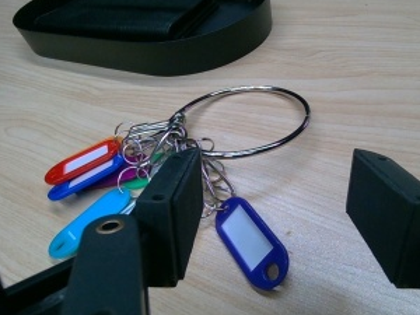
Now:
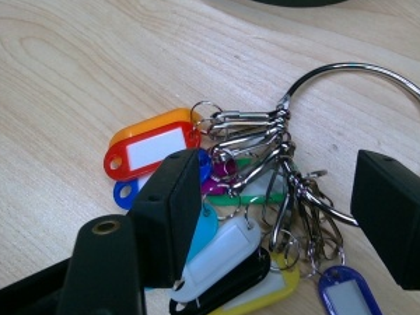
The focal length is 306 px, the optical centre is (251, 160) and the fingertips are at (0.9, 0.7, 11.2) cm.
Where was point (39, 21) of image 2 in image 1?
[21, 117]
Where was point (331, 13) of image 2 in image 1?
[220, 70]
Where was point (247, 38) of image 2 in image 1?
[163, 94]
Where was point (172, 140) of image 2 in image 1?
[99, 153]
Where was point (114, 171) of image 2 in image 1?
[51, 179]
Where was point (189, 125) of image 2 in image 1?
[112, 142]
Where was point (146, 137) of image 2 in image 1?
[80, 156]
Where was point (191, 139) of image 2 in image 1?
[113, 149]
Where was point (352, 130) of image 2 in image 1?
[239, 124]
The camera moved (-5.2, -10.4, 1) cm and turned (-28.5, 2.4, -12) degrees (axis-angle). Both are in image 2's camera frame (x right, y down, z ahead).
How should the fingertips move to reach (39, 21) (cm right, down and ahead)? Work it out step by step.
Same point in image 1: (21, 117)
Lens distortion: small
Corrected for the turn = (21, 117) rotated by (28.5, -2.4, 12) degrees = (-35, -144)
Shift in y = -144 − 21 = -165 px
Pixels from centre = -144 − 160 = -304 px
Depth = (focal length × move down − pixels from centre × move ahead) / shift = (306 × (-10.4) − (-304) × 1) / (-165) = (-3182.4 − (-304)) / (-165) = -2878.4 / (-165) = 17.4 cm
Right of the camera ≈ -12.2 cm
Down from the camera ≈ -8.1 cm
From the fingertips = (right, down, depth) − fingertips = (-12.2, -8.1, 17.4) − (0.9, 0.7, 11.2) = (-13.1, -8.8, 6.2) cm
Between the fingers? no
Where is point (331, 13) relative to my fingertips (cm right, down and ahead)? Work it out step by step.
Same point in image 1: (220, 70)
Lens distortion: small
Corrected for the turn = (220, 70) rotated by (28.5, -2.4, 12) degrees = (240, -154)
Shift in y = -154 − 13 = -167 px
Pixels from centre = -154 − 160 = -314 px
Depth = (focal length × move down − pixels from centre × move ahead) / shift = (306 × (-10.4) − (-314) × 1) / (-167) = (-3182.4 − (-314)) / (-167) = -2868.4 / (-167) = 17.2 cm
Right of the camera = (x − centre x) × depth / focal length = (331 − 251) × 17.2 / 306 = 4.5 cm
Down from the camera = (y − centre y) × depth / focal length = (13 − 160) × 17.2 / 306 = -8.3 cm
From the fingertips = (right, down, depth) − fingertips = (4.5, -8.3, 17.2) − (0.9, 0.7, 11.2) = (3.6, -9.0, 6.0) cm
Between the fingers? no
